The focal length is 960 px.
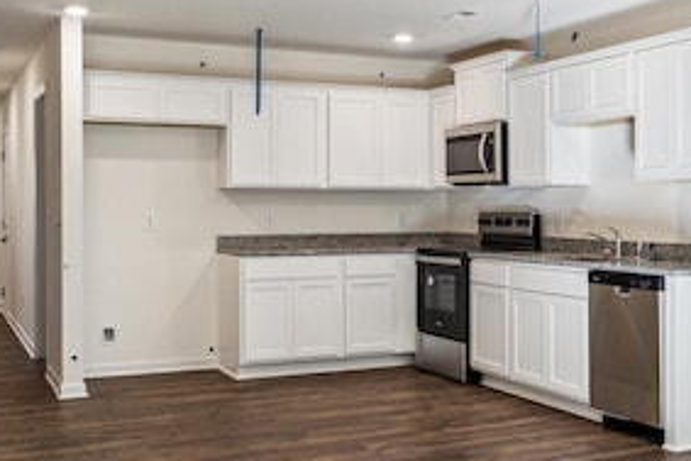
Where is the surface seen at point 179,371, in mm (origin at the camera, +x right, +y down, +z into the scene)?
(-1198, 1036, 7175)

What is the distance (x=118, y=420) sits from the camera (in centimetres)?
557

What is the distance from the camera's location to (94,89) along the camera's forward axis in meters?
6.68

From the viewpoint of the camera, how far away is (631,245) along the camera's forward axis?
19.1 feet

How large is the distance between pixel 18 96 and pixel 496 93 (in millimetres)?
4825

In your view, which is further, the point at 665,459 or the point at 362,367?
the point at 362,367

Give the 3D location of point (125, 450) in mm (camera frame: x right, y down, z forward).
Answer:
(-1076, 1089, 4888)

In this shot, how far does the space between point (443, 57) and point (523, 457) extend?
408 centimetres

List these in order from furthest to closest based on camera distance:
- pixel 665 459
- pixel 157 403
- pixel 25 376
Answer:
pixel 25 376
pixel 157 403
pixel 665 459

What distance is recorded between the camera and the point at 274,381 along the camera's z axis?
673cm

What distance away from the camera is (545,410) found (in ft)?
18.5

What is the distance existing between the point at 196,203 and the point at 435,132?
1.92 meters

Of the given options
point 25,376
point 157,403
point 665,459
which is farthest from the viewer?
point 25,376

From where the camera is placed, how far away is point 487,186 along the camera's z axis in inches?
275

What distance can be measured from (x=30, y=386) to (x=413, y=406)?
268 cm

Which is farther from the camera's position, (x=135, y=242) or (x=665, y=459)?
(x=135, y=242)

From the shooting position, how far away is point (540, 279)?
5.70 metres

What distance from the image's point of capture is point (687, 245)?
5.33 m

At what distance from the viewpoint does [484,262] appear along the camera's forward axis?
6333 millimetres

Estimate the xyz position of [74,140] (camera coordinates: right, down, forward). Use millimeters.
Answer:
(-1689, -569, 6216)

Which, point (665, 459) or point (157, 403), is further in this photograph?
point (157, 403)

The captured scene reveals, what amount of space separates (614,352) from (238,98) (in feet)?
11.0

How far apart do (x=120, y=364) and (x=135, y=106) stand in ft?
6.11
